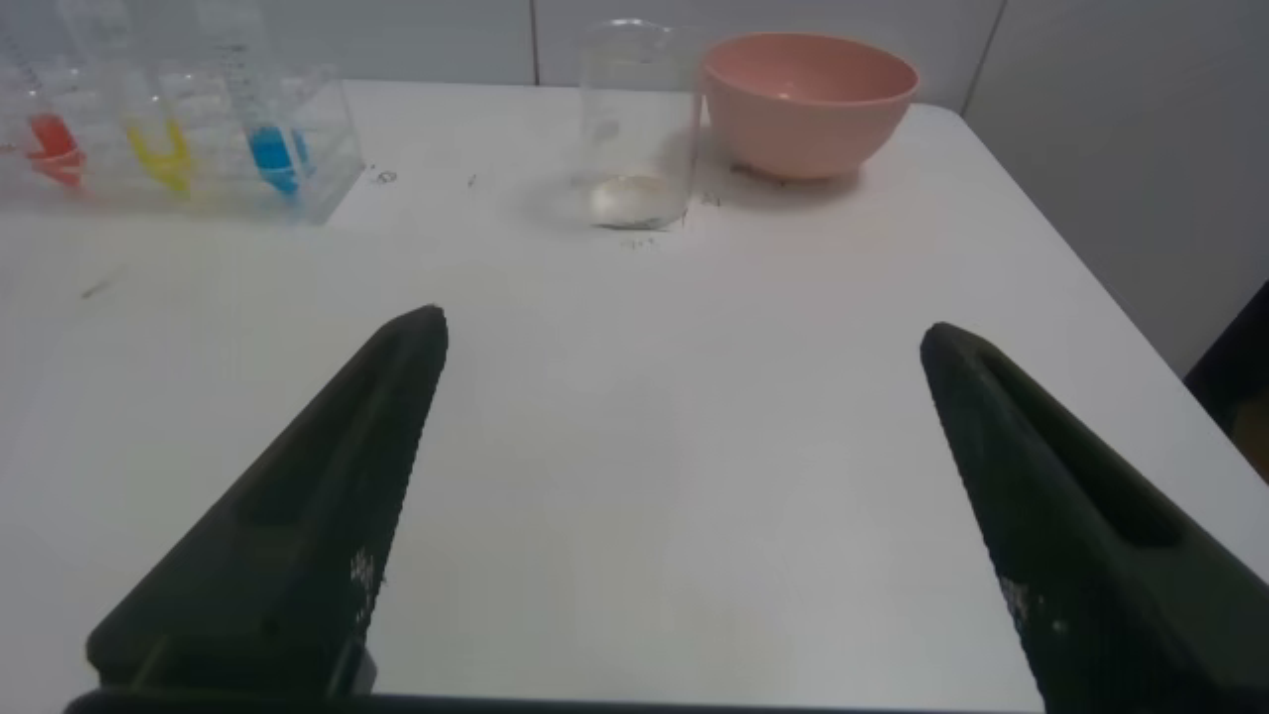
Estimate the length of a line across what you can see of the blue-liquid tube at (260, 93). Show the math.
Actual size: about 2.9 cm
Edges: (232, 103), (281, 86)
Size in pixels = sqrt((281 - 232)^2 + (103 - 86)^2) = 52 px
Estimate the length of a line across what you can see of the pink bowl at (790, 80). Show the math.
Actual size: about 12.6 cm
Edges: (708, 107), (907, 107)
Size in pixels = 907 - 708 = 199 px
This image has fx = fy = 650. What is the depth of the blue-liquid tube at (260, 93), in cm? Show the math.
Distance = focal length * actual size / size in pixels = 650 * 2.9 / 52 = 36.2 cm
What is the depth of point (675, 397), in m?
0.306
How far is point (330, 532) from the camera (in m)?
0.076
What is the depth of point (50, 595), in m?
0.227
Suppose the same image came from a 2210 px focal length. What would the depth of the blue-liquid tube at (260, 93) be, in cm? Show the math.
Distance = focal length * actual size / size in pixels = 2210 * 2.9 / 52 = 123.2 cm
